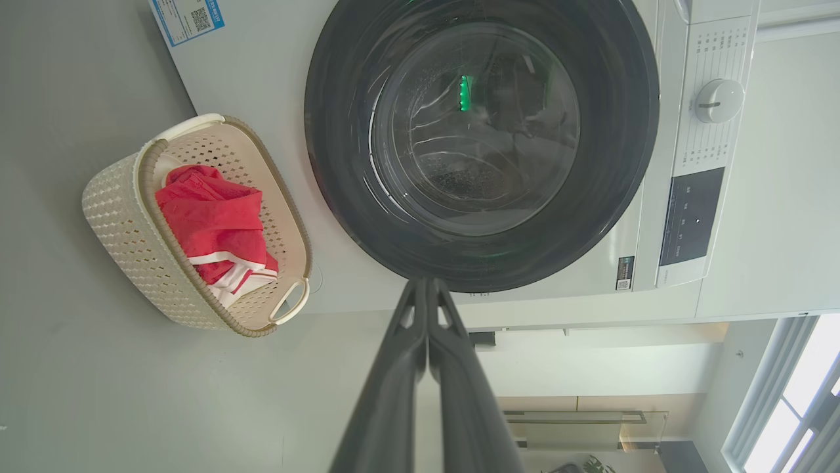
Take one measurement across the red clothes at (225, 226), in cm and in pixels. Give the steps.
Real span ≈ 20.5 cm
Edges: (190, 165), (259, 287)
Span in pixels = sqrt((259 - 190)^2 + (287 - 165)^2) = 140 px
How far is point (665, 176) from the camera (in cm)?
47.3
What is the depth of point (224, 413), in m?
0.587
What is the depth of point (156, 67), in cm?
45.7
